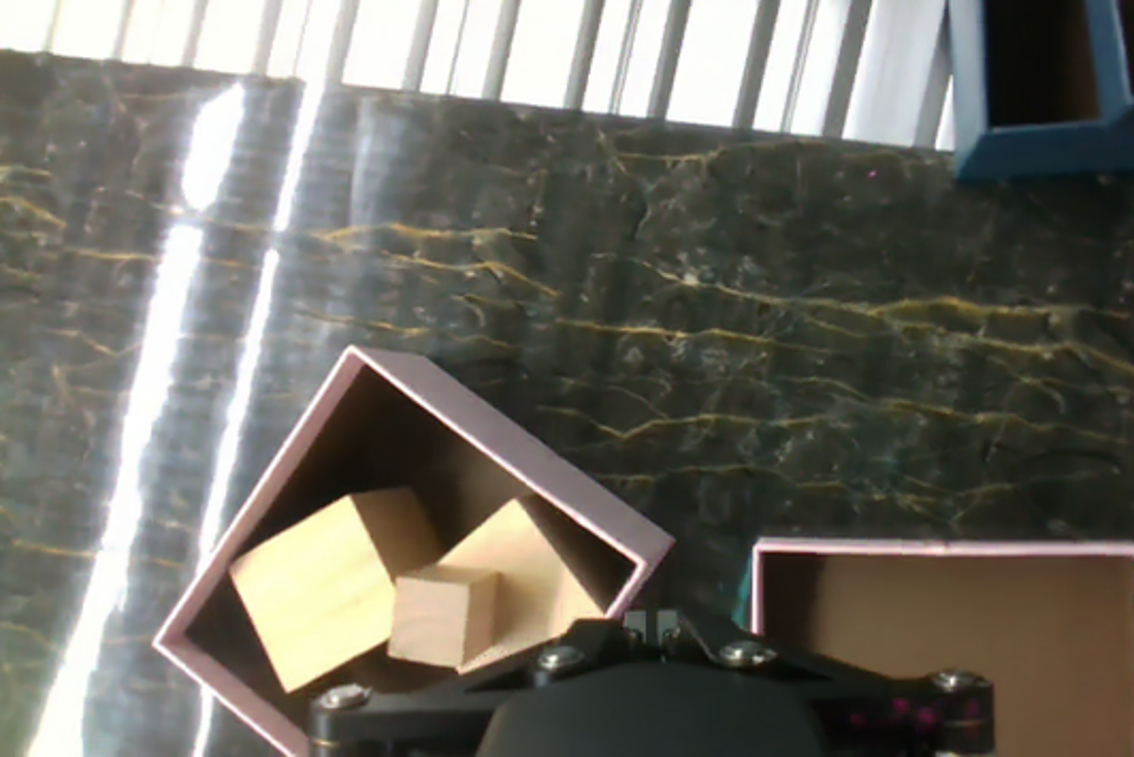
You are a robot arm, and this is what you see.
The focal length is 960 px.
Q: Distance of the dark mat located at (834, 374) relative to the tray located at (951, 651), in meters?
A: About 0.126 meters, straight-line.
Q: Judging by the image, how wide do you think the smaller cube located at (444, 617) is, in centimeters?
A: Probably around 3.8 centimeters.
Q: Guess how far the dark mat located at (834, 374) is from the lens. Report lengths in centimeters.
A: The depth is 42.4 centimeters.
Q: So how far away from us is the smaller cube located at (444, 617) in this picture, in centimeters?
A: 35.1 centimeters, roughly.
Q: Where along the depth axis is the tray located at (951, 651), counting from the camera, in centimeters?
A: Approximately 40.7 centimeters.
